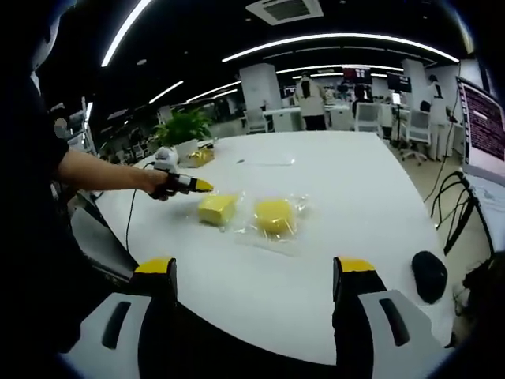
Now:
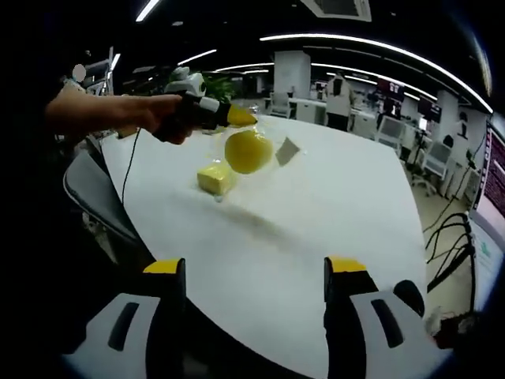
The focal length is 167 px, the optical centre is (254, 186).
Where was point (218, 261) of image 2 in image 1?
[236, 286]
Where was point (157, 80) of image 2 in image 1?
[132, 122]
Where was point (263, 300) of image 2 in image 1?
[288, 310]
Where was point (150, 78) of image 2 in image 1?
[125, 122]
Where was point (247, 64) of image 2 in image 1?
[215, 88]
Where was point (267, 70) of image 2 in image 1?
[236, 89]
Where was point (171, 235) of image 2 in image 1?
[185, 273]
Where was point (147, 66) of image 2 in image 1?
[120, 110]
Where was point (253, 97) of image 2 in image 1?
[228, 119]
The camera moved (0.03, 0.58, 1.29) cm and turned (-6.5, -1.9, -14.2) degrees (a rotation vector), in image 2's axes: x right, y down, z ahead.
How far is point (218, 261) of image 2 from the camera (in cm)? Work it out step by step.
In image 1: (236, 286)
Lens distortion: too large to triangulate
Estimated depth ≈ 24.2 cm
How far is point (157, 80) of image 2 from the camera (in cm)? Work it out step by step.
In image 1: (132, 122)
Lens distortion: too large to triangulate
Estimated depth ≈ 396.6 cm
